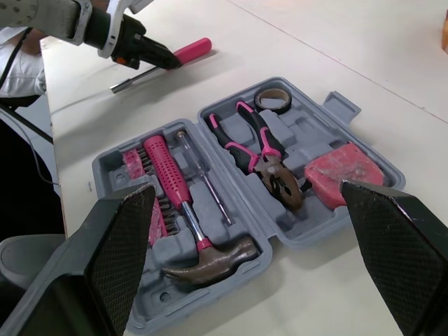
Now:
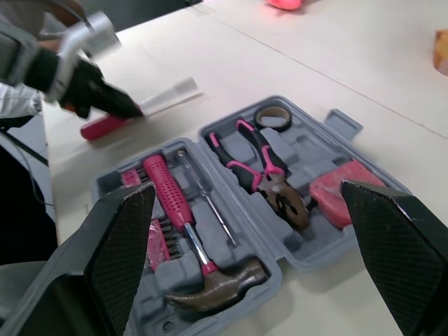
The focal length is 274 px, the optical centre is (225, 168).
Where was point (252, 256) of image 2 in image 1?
[245, 234]
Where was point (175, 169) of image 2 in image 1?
[175, 150]
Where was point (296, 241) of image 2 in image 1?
[288, 220]
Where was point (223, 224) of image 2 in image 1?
[219, 203]
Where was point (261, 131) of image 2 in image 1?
[260, 113]
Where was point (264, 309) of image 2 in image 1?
[255, 284]
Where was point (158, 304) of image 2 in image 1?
[155, 276]
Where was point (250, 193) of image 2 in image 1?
[246, 174]
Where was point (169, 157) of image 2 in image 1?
[169, 137]
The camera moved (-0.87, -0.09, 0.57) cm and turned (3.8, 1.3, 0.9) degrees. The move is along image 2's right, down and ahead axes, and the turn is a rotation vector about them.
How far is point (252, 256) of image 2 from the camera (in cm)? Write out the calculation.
Match in image 1: (245, 234)
Lens distortion: small
With the camera's turn undone = (245, 234) rotated by (-3.8, -1.3, -0.9) degrees = (240, 253)
Disparity in x = 240 − 252 = -12 px
Pixels from centre = 240 − 225 = 15 px
Depth = (focal length × move right − pixels from centre × move ahead) / disparity = (274 × (-0.87) − 15 × 0.57) / (-12) = (-238.38 − 8.55) / (-12) = -246.93 / (-12) = 20.6 cm
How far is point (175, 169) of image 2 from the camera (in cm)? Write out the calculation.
Match in image 1: (175, 150)
Lens distortion: small
With the camera's turn undone = (175, 150) rotated by (-3.8, -1.3, -0.9) degrees = (169, 169)
Disparity in x = 169 − 175 = -6 px, too small to triangulate
Depth ≈ 29.7 cm
